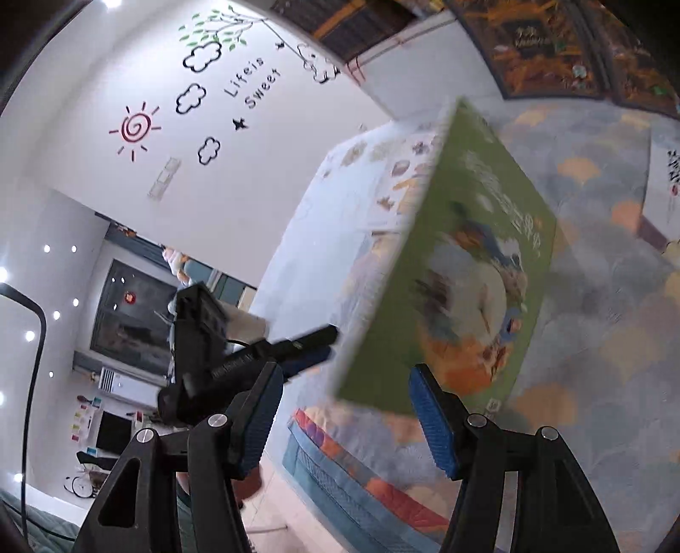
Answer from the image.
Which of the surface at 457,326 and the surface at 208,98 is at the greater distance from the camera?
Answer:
the surface at 208,98
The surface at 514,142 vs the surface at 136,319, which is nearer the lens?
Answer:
the surface at 514,142
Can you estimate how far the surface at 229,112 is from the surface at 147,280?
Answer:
approximately 324.7 centimetres
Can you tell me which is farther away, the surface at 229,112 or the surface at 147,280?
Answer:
the surface at 147,280
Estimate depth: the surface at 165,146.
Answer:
approximately 106.1 centimetres
